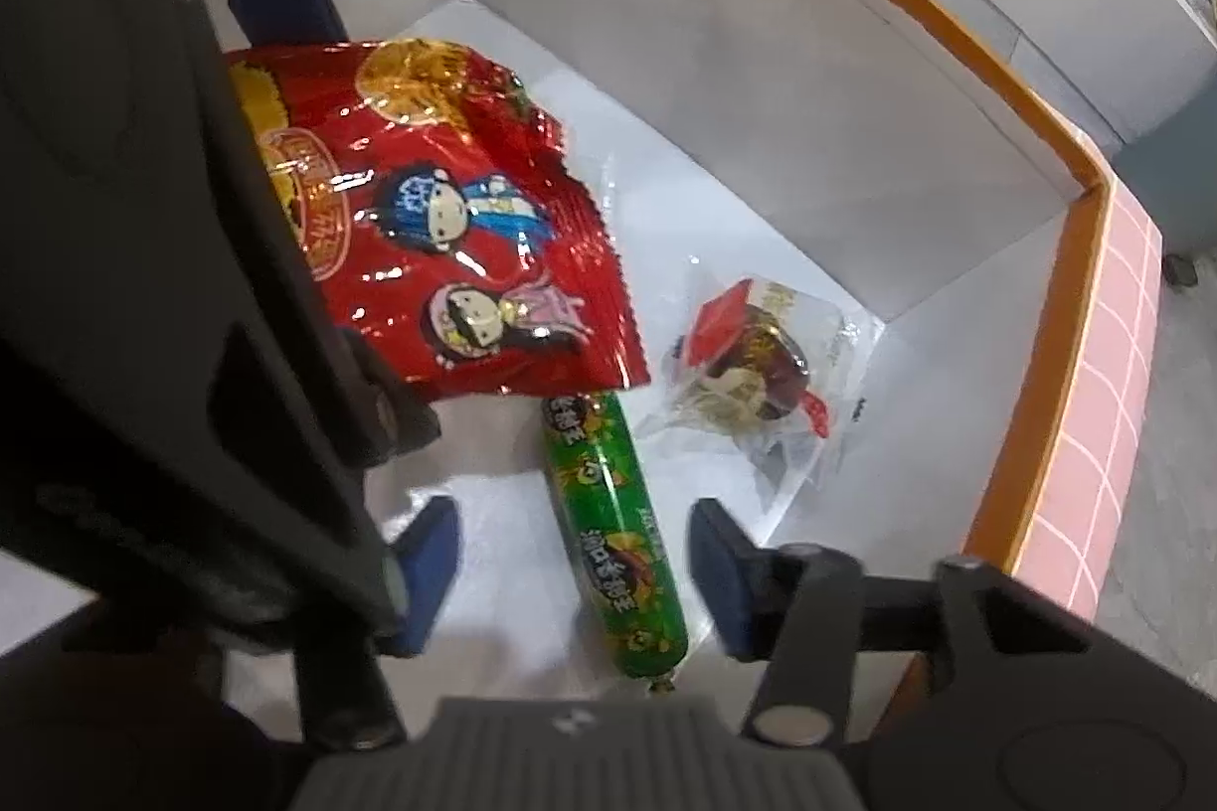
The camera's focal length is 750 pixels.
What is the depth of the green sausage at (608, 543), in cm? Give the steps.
Real size ~ 2.4 cm
Edges: (572, 555), (658, 528)
Size in pixels = sqrt((658 - 572)**2 + (555 - 528)**2) = 90 px
Depth = focal length * real size / size in pixels = 750 * 2.4 / 90 = 20.0 cm
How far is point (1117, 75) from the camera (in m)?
1.04
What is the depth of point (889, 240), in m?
0.23
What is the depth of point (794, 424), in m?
0.22
